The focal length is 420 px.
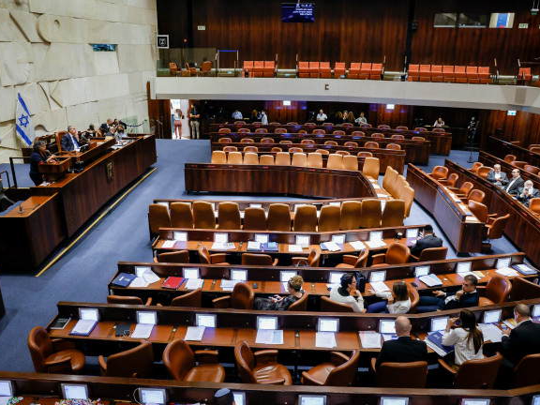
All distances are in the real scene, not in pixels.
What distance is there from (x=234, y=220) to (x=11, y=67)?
754cm

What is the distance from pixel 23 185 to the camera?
10052 mm

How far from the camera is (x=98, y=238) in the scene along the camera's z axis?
851cm

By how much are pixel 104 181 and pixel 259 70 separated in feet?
31.2

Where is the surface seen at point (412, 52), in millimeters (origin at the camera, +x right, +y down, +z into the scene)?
(6414, -6752, 18970)

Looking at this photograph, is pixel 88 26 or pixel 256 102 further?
pixel 256 102

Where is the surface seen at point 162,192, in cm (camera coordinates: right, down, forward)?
(-292, -27, 1143)

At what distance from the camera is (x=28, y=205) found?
7169 millimetres

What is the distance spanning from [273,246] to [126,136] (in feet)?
24.3

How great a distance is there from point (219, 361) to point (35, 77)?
34.1 ft

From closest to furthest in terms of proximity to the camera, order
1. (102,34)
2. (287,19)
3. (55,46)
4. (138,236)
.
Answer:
(138,236) < (55,46) < (102,34) < (287,19)

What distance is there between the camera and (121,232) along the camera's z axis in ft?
28.9

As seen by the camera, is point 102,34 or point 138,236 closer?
point 138,236

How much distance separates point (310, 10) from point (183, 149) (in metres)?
8.68

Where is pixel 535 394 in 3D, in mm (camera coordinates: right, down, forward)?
(2161, 1559, 3413)

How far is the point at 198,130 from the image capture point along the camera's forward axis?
62.7 feet

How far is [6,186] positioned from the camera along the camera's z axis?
33.4 ft

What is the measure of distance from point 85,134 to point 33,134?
1549 mm

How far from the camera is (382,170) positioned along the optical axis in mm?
13125

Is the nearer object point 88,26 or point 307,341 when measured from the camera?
point 307,341

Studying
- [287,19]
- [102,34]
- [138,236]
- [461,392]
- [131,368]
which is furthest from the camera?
[287,19]

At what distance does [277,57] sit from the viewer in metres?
19.8

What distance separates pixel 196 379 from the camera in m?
4.18
